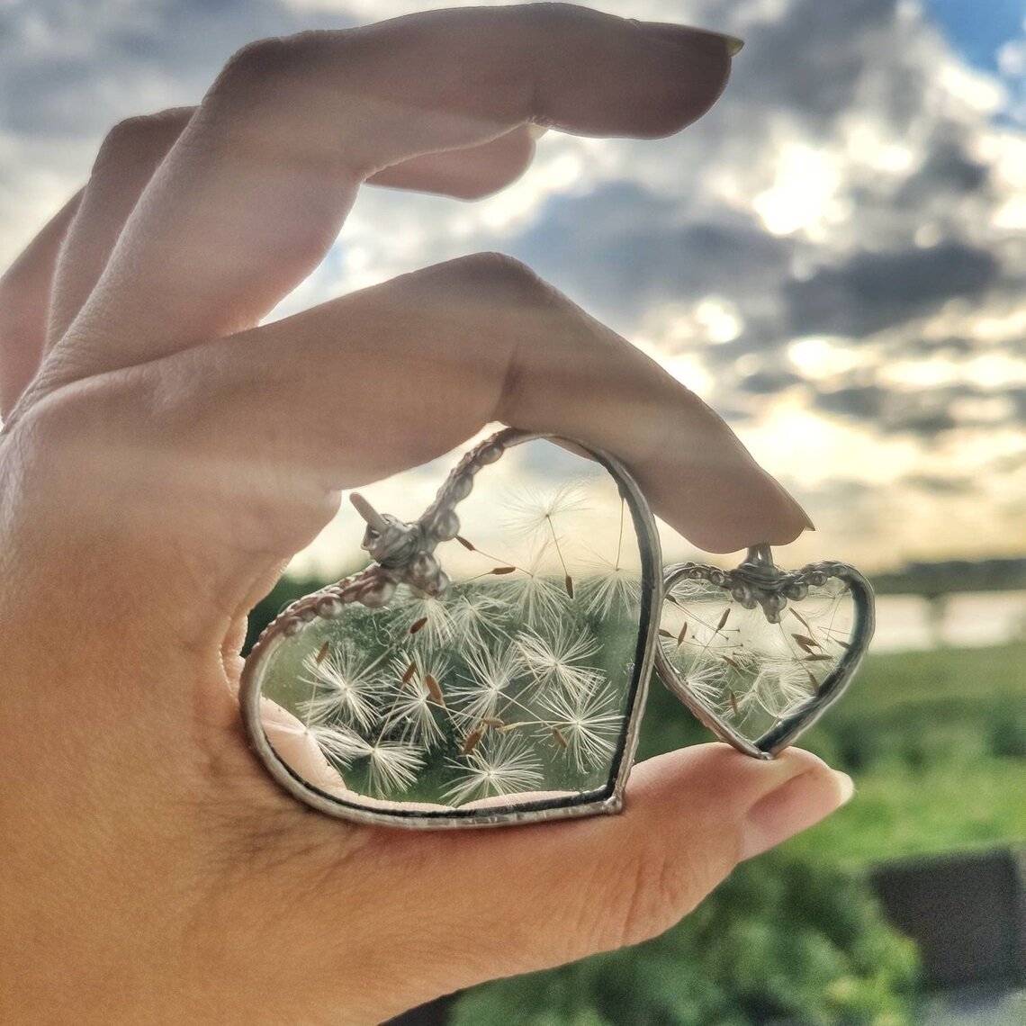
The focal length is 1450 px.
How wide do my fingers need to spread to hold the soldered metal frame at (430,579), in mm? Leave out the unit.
54
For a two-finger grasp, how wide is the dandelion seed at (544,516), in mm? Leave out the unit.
10
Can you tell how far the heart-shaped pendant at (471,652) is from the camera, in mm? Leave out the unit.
174
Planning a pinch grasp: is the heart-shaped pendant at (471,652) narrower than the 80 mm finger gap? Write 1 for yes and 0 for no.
1
